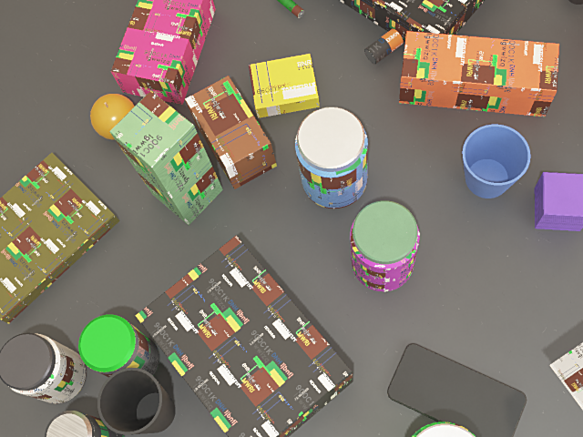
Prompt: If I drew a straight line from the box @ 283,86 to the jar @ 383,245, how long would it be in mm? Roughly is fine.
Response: About 312 mm

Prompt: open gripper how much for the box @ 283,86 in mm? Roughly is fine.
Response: About 88 mm

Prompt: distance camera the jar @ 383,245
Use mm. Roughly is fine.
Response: About 902 mm

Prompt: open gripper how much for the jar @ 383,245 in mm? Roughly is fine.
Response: About 77 mm

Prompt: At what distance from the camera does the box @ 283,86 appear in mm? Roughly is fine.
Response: About 1098 mm

